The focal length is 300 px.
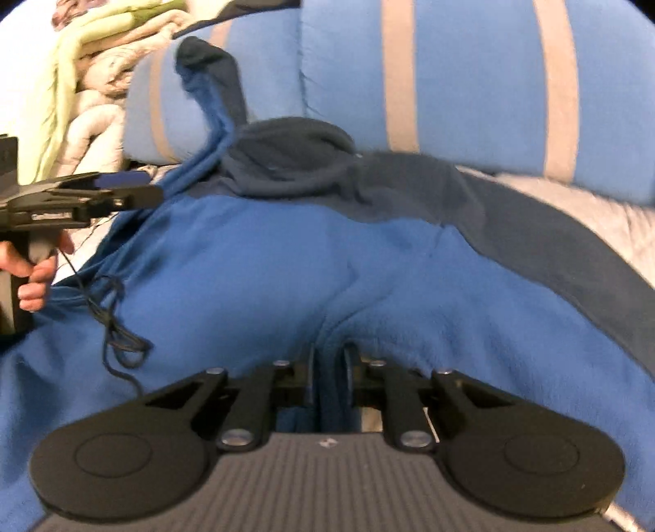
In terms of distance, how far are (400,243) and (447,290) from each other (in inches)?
2.89

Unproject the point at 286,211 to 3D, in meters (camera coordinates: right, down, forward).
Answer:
(-0.043, -0.071, 0.332)

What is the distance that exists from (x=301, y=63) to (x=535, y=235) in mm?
448

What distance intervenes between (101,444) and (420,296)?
17.4 cm

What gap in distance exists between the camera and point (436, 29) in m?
0.284

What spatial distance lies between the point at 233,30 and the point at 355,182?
46.1cm

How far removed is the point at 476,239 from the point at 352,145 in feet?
0.709

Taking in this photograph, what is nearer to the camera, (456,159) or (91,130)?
(456,159)

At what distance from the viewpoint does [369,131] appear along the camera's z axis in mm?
422

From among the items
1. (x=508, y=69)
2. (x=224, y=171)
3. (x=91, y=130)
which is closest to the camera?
(x=508, y=69)

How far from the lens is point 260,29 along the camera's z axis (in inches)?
16.73

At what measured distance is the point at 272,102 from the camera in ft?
1.539

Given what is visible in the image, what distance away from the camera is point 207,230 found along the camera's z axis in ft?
1.067

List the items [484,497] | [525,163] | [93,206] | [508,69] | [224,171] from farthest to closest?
[224,171], [525,163], [508,69], [93,206], [484,497]

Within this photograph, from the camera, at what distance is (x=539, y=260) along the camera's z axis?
0.642 feet

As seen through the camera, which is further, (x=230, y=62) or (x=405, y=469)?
(x=230, y=62)

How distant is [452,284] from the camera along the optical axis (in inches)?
7.43

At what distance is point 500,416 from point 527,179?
1.211 feet

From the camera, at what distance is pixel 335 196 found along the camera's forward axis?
1.124 feet

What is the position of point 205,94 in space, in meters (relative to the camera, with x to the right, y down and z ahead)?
(-0.234, -0.355, 0.485)

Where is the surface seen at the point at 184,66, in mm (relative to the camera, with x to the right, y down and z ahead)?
(-283, -421, 452)

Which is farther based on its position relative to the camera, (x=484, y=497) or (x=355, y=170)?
(x=355, y=170)

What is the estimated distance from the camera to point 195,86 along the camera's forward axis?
48.8 centimetres
